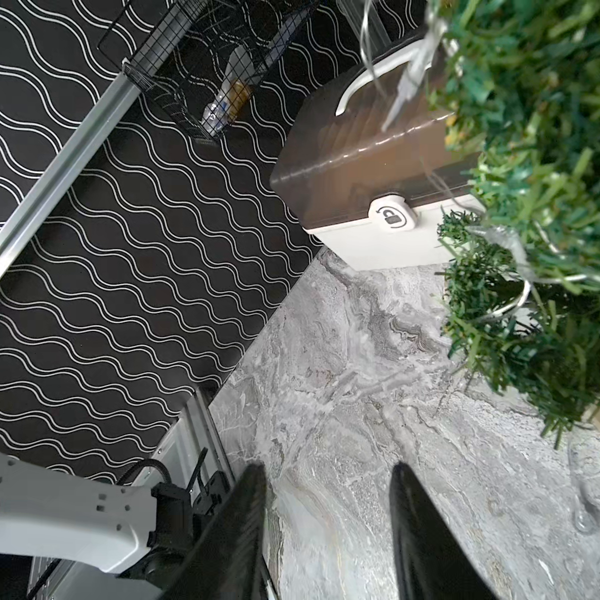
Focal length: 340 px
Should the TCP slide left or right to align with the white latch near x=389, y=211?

right

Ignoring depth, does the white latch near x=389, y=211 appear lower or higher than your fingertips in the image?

higher

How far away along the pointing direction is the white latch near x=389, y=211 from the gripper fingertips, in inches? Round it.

12 inches

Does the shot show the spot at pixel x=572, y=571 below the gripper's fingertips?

yes

